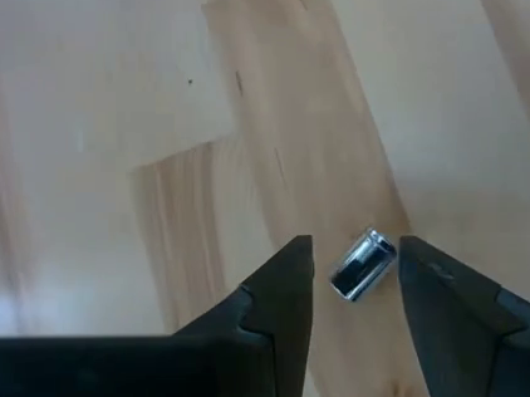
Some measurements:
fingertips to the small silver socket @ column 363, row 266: 10 mm
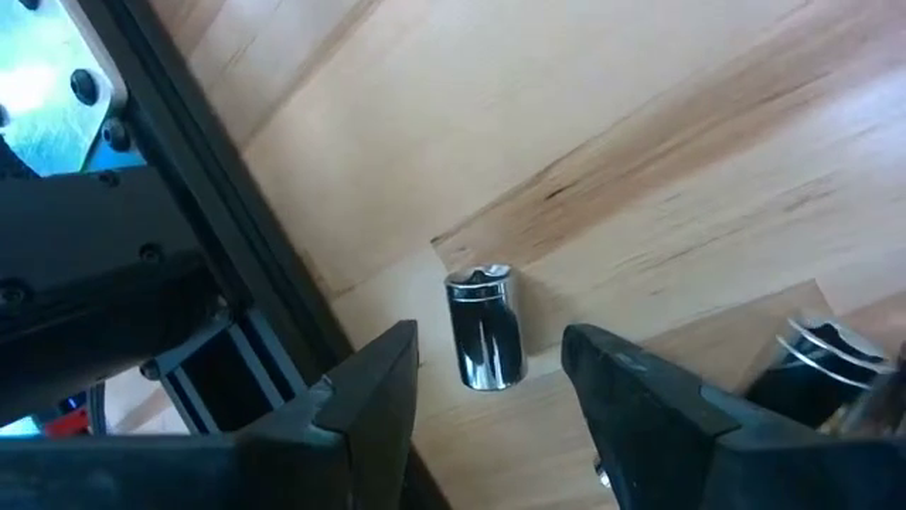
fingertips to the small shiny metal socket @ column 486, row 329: 10 mm
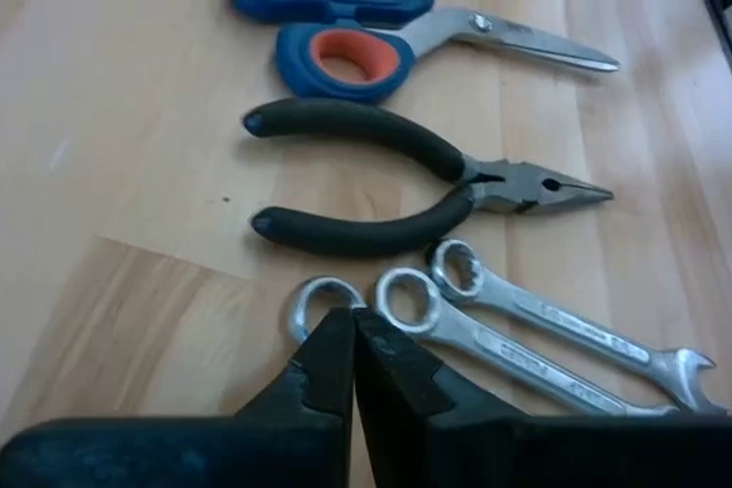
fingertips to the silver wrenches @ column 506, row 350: 59 mm
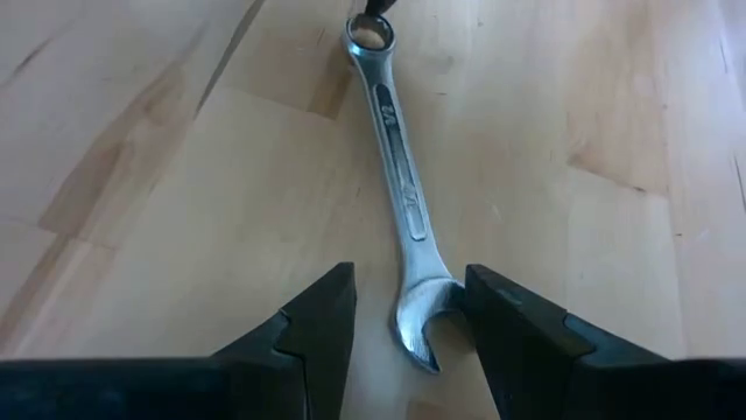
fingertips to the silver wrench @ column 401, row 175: 30 mm
